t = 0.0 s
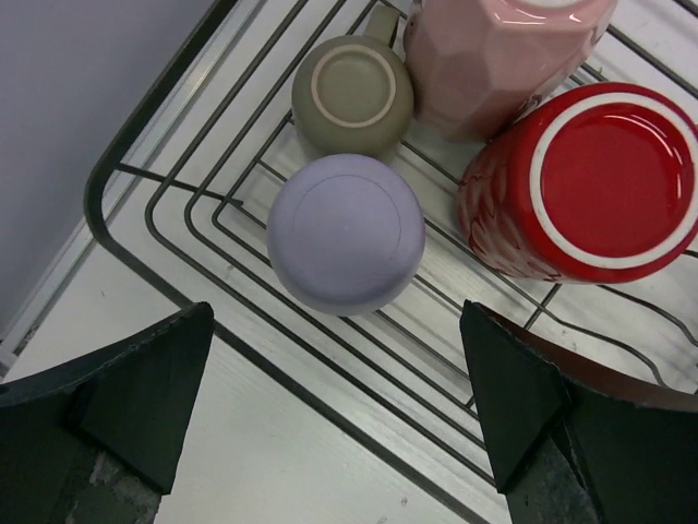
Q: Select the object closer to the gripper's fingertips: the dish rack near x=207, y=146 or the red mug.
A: red mug
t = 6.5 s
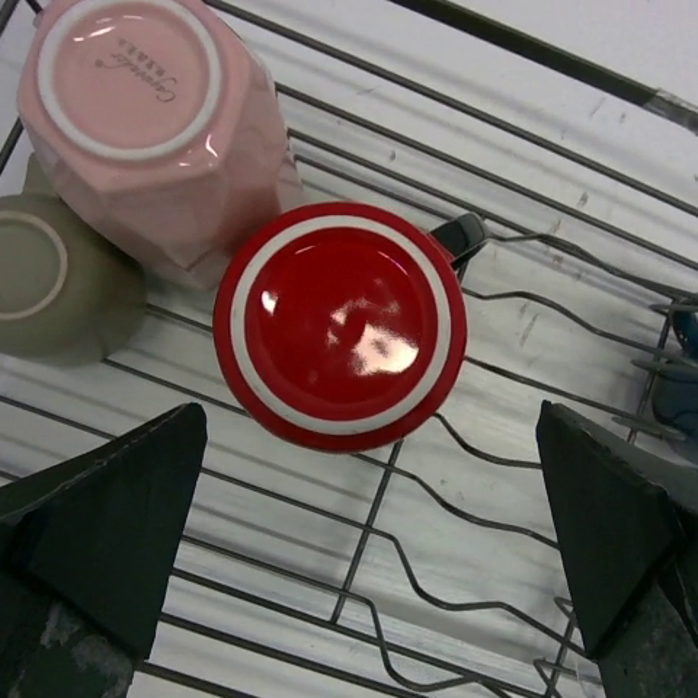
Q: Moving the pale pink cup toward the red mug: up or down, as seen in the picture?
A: down
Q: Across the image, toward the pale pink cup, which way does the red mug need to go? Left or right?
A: left
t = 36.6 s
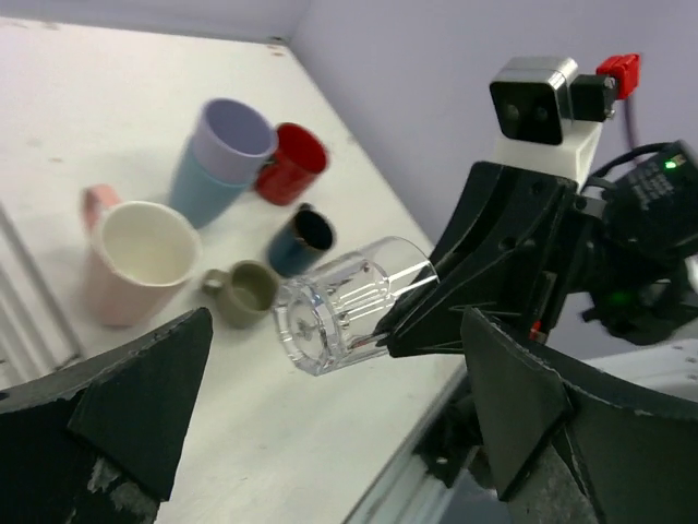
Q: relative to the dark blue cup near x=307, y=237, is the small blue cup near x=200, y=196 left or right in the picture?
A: left
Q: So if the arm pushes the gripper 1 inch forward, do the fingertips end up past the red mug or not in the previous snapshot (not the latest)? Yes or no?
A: No.
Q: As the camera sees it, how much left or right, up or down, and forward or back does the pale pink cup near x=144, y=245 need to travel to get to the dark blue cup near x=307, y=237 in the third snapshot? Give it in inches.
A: right 5; up 1; forward 7
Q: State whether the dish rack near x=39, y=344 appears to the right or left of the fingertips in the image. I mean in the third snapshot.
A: left
